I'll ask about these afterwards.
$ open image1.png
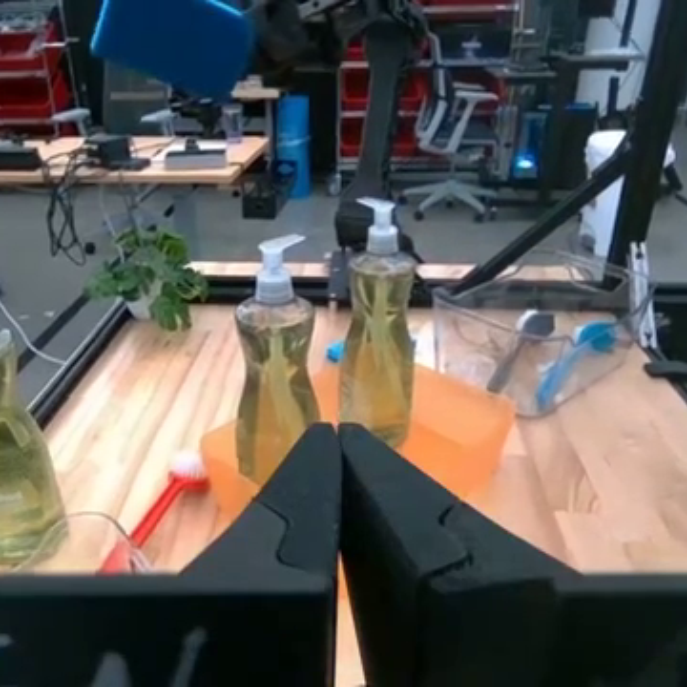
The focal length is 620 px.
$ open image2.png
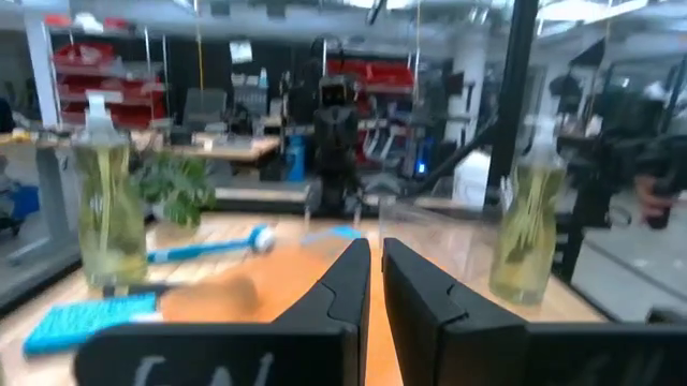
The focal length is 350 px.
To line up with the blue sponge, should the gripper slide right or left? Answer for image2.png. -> left
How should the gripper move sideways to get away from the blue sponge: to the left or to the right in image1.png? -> right
